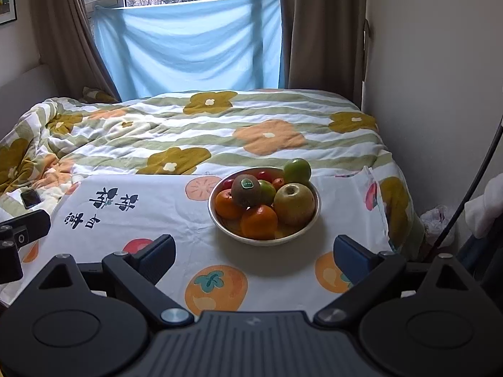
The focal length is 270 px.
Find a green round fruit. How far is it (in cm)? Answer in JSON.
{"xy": [295, 170], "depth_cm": 48.0}
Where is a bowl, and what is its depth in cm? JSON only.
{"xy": [277, 173], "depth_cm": 53.9}
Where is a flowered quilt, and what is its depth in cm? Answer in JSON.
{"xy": [64, 141], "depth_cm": 107.4}
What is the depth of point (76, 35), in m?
1.328
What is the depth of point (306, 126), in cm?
112.9
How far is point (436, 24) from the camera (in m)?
0.692
